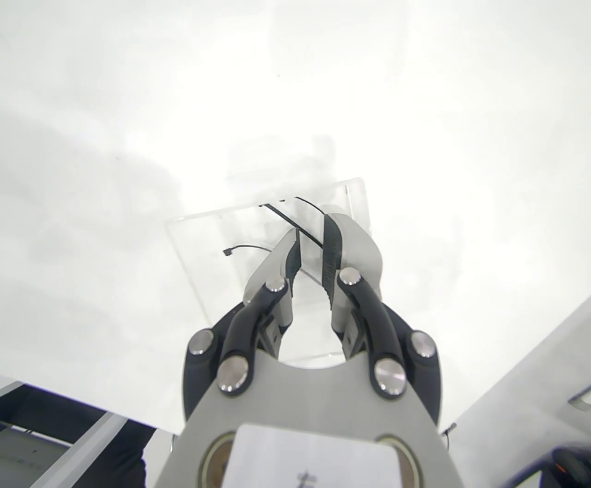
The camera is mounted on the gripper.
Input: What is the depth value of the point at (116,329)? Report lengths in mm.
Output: Depth: 165 mm.
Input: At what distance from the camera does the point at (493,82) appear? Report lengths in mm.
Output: Roughly 111 mm.
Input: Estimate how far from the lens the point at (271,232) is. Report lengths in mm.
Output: It's about 138 mm away.
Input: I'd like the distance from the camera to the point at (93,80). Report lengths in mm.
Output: The camera is 114 mm from the point at (93,80).
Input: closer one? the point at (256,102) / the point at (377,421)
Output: the point at (377,421)
